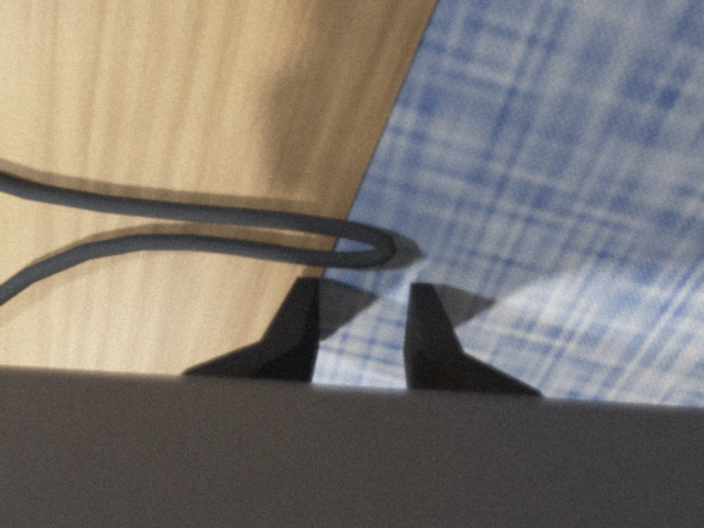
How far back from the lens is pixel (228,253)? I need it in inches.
It's 3.2 in away.

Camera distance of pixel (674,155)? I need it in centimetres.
Roughly 7.3 cm.

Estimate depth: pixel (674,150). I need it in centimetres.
Estimated at 7.3 cm.

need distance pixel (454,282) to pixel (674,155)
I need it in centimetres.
roughly 4.8 cm

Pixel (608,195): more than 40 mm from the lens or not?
yes

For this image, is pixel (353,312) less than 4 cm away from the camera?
no

